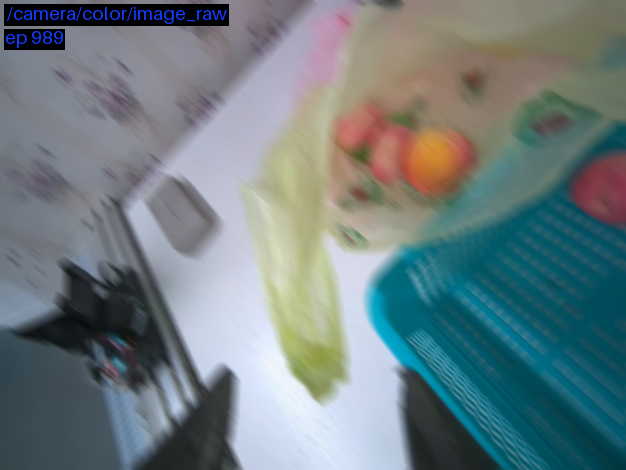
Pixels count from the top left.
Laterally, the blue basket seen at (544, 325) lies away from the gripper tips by 0.222 m to the right.
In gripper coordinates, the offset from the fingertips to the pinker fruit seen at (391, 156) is 0.084 m to the right, 0.029 m up and 0.233 m forward.
